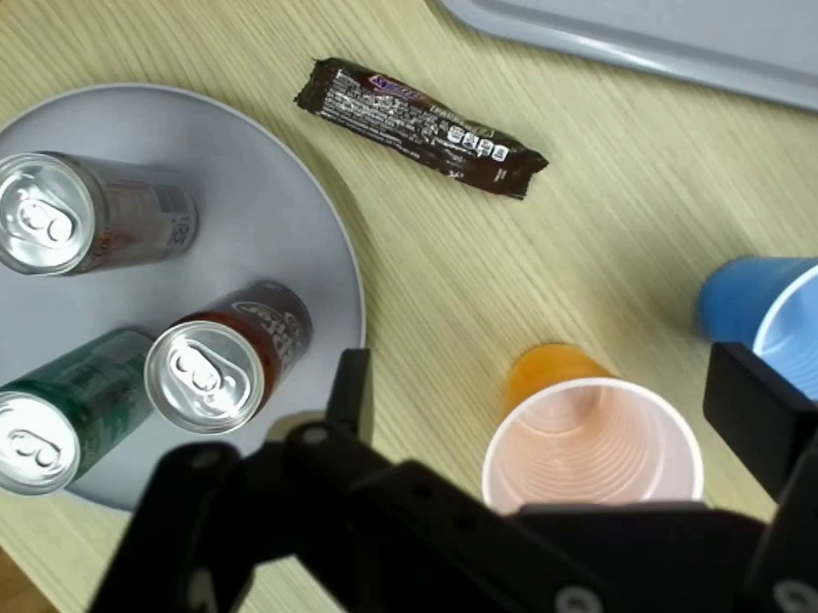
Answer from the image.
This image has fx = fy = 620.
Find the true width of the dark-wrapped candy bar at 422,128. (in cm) 3.4 cm
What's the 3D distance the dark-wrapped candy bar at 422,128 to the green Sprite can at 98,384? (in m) 0.210 m
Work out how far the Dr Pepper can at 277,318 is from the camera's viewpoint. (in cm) 32.1 cm
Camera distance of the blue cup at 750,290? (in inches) 11.6 in
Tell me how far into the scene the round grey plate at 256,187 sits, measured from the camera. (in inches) 14.3 in
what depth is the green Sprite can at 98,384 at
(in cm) 31.2 cm
